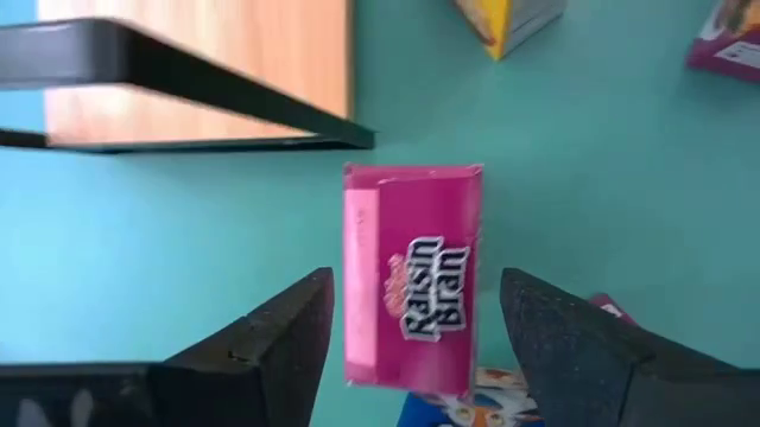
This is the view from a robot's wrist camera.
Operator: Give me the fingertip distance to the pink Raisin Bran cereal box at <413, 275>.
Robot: 0.003m from the fingertips.
